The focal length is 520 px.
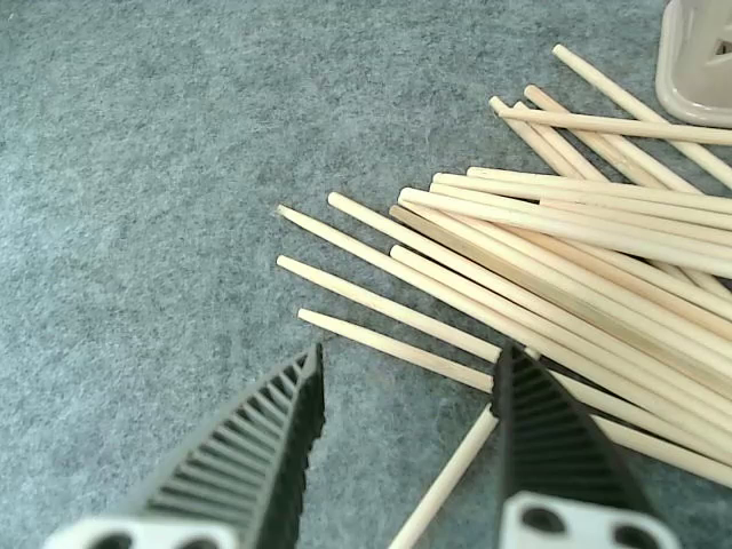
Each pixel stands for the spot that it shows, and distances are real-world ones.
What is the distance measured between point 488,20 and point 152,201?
0.180 meters

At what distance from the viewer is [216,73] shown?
268mm

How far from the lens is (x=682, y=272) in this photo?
178 mm

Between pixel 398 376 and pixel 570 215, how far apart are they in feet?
0.280

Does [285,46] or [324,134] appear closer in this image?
[324,134]

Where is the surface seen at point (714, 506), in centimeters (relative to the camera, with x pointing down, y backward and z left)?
(6.8, -15.2, -10.4)

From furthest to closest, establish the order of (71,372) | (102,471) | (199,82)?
(199,82)
(71,372)
(102,471)

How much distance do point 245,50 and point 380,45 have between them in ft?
0.236

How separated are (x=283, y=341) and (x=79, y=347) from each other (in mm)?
92

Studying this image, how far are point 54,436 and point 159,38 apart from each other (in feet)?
0.703

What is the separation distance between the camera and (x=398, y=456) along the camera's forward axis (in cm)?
17.6

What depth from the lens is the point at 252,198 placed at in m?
0.231

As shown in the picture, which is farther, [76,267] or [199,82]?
[199,82]

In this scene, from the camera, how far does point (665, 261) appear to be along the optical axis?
177mm

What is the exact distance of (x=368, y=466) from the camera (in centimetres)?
17.7

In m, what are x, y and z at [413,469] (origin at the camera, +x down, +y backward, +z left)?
(0.065, -0.174, -0.017)

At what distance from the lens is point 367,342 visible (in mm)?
191

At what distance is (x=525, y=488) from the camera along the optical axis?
0.269ft

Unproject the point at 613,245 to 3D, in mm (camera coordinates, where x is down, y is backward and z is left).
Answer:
(-11, -180, -87)

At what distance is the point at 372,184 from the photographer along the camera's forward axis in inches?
8.69

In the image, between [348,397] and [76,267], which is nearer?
[348,397]

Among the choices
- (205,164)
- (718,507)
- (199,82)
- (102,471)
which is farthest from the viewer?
(199,82)

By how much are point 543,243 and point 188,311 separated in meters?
0.144
